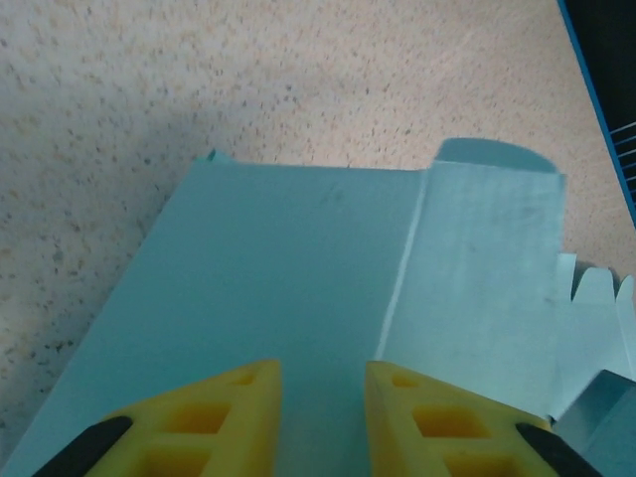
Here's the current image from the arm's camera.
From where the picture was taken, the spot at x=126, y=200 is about 191 mm away.
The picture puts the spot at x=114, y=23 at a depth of 208 mm.
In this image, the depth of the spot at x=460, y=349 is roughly 110 mm.
